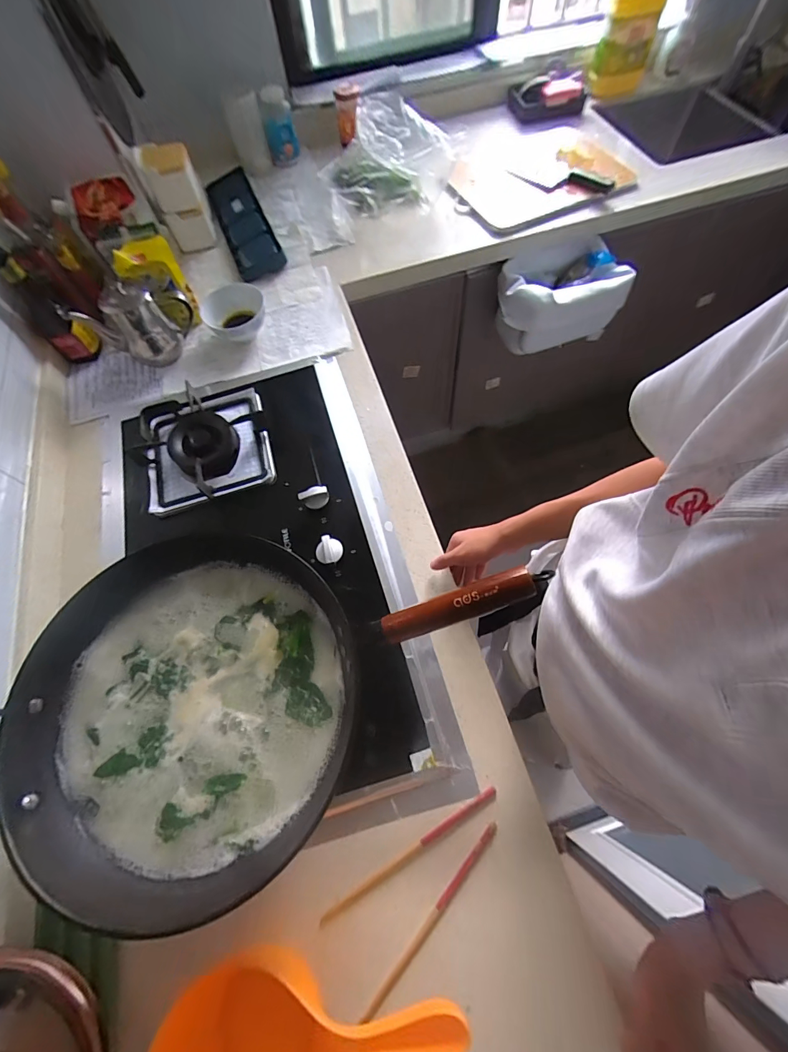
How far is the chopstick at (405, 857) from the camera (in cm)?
46.8
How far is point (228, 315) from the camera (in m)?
0.78
